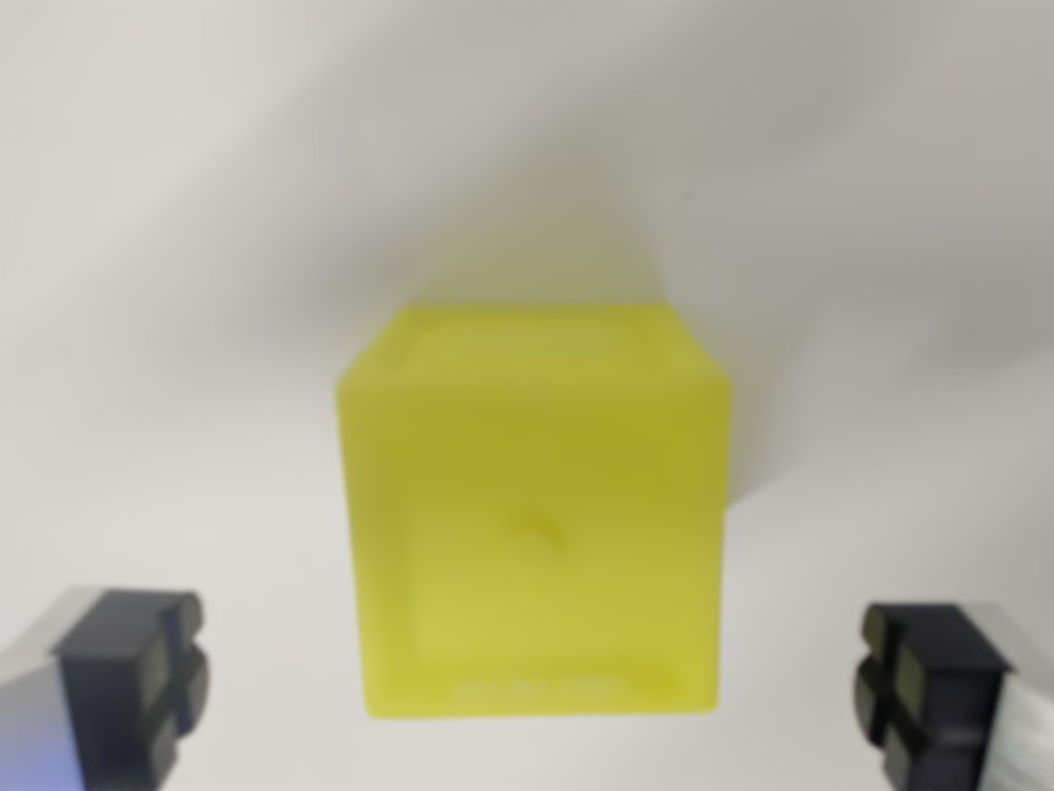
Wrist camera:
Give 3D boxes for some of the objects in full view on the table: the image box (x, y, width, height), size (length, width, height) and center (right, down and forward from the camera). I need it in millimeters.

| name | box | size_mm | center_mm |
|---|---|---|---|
| yellow cube | [338, 305, 392, 412] | [52, 52, 53] | [2, 14, 142] |

